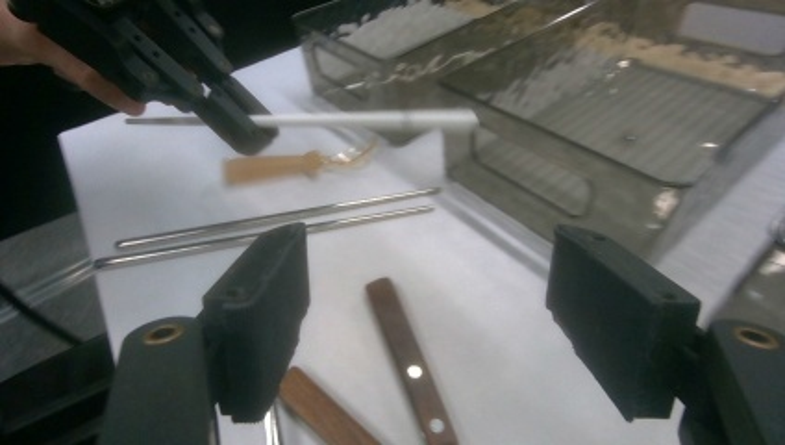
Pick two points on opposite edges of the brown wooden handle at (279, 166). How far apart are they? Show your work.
True size ≈ 8.0 cm
Endpoints: (224, 172), (321, 162)
Apparent size = √((321 − 224)² + (172 − 162)²) = 98 px
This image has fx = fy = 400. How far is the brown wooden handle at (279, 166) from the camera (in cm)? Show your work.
Distance from the camera = focal length × true size / apparent size = 400 × 8.0 / 98 = 32.7 cm
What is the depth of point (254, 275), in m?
0.075
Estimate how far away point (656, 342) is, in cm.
6.7
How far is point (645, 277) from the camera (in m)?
0.074
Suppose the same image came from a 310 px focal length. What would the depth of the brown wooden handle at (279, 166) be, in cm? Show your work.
Distance from the camera = focal length × true size / apparent size = 310 × 8.0 / 98 = 25.3 cm
